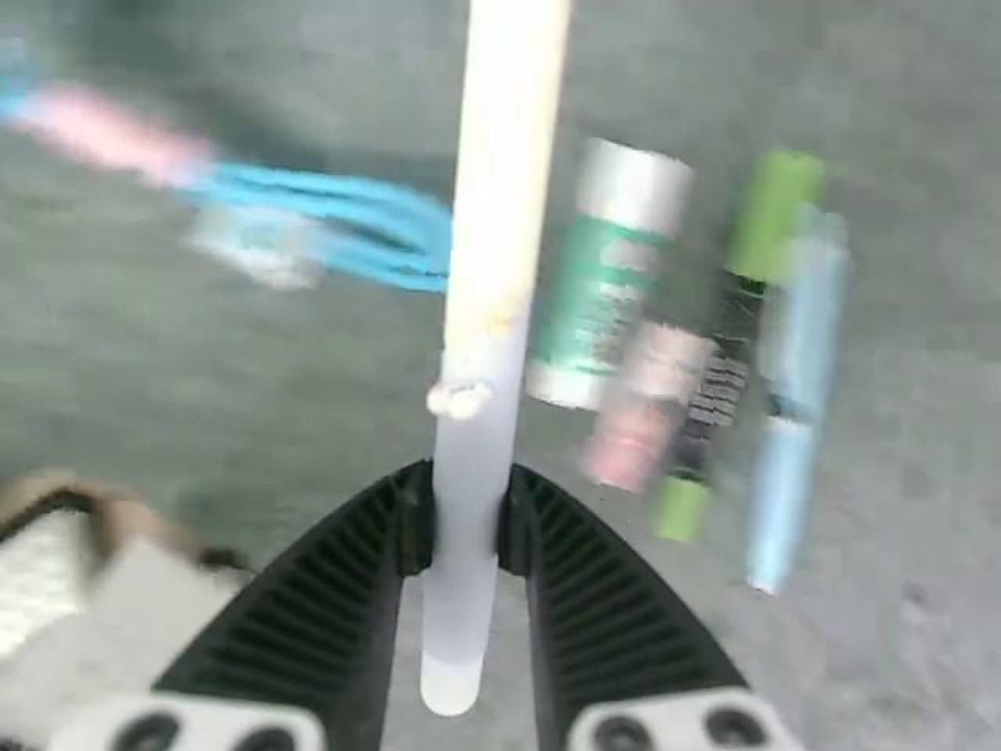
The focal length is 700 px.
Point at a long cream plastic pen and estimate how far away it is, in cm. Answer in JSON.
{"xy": [496, 233], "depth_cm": 10.4}
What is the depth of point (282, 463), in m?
0.25
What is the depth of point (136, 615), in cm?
24.1
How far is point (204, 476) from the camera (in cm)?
24.5
